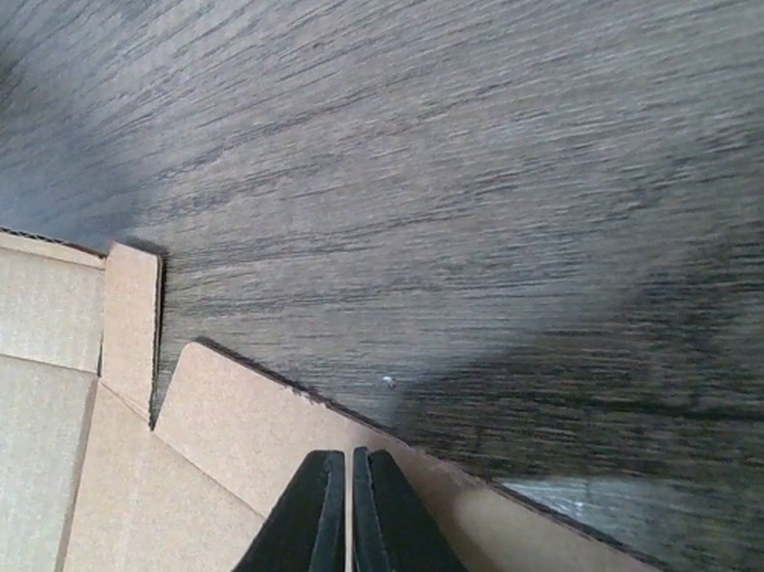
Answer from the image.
<question>The shallow brown cardboard box at (25, 502) within 17 cm of the fingers' ends? Write 1 for yes and 0 for no.</question>
<answer>1</answer>
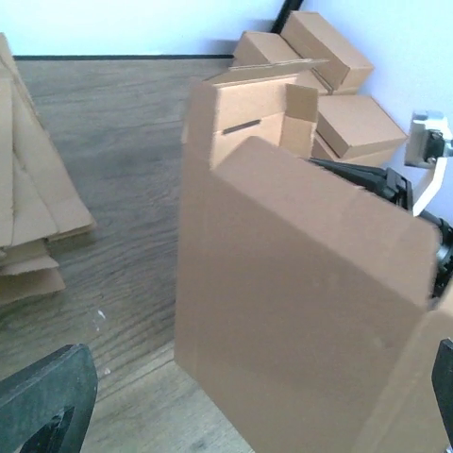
<question>The paper box at (310, 330) within 20 cm of the fingers' ends? Write 1 for yes and 0 for no.</question>
<answer>1</answer>
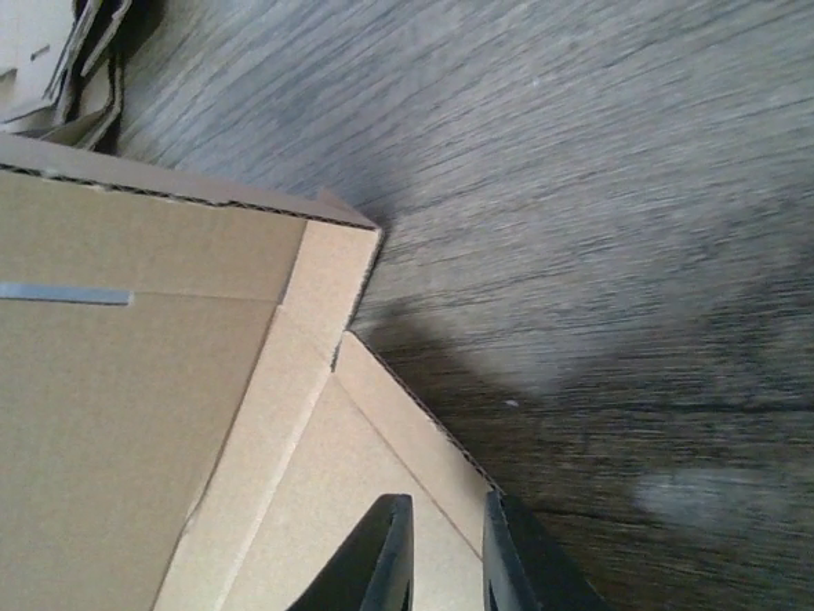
<question>The box at (203, 431) within 23 cm of the fingers' ends? Write 1 for yes and 0 for no.</question>
<answer>1</answer>
